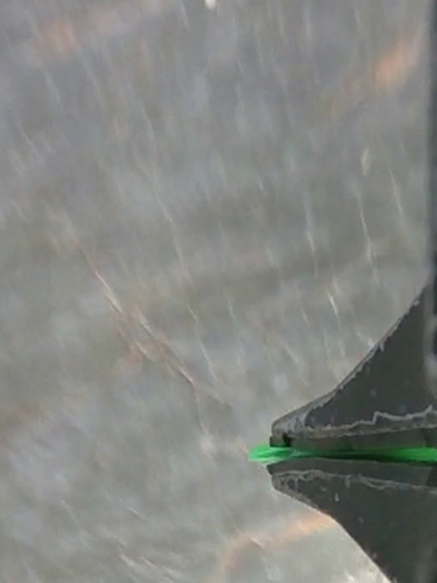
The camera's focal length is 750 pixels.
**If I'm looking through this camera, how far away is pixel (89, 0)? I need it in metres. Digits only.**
0.387

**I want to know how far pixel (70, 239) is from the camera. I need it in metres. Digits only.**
0.358

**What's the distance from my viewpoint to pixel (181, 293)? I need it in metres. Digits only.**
0.328

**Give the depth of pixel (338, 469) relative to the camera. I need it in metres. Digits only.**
0.104

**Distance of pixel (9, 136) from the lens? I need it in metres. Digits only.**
0.387

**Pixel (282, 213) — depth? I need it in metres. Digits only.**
0.319

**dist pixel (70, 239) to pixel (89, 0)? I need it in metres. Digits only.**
0.115

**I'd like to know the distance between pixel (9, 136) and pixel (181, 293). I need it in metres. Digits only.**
0.129

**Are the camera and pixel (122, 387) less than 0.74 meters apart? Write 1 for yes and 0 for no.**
1

